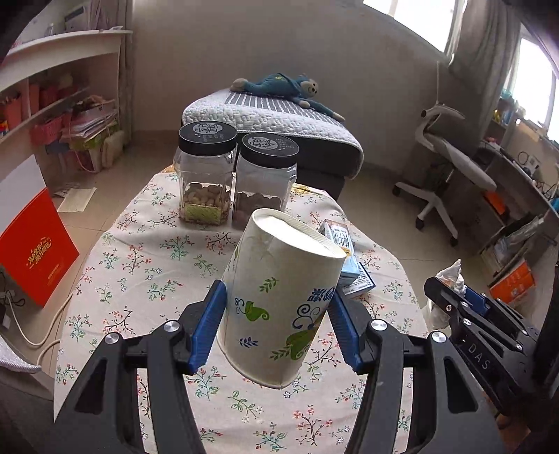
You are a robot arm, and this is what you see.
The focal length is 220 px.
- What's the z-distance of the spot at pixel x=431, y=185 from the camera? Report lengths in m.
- around 1.226 metres
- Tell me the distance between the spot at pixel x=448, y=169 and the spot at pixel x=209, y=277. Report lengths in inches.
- around 58.0 inches
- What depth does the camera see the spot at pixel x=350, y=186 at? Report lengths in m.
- around 1.175 metres
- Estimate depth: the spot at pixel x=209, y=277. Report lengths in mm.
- around 308 millimetres
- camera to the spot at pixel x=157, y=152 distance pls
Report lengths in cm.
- around 103.4 centimetres
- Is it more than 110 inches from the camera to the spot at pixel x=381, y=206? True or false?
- false
